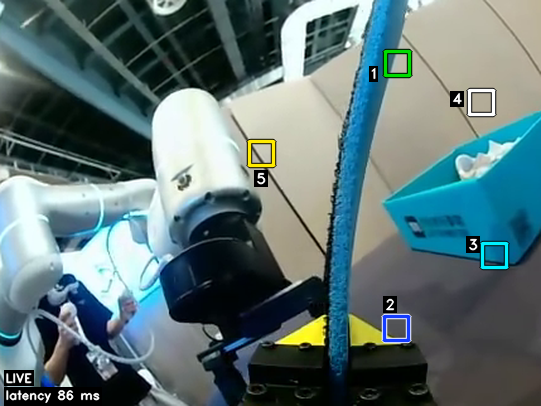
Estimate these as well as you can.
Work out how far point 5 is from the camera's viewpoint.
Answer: It's 1.65 m away.
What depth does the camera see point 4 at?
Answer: Around 1.39 m.
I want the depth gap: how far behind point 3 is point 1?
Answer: Close to 1.35 m.
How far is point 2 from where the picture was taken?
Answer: About 0.34 m from the camera.
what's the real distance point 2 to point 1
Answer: About 1.94 m apart.
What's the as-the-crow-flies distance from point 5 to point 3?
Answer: It comes to 1.47 m.
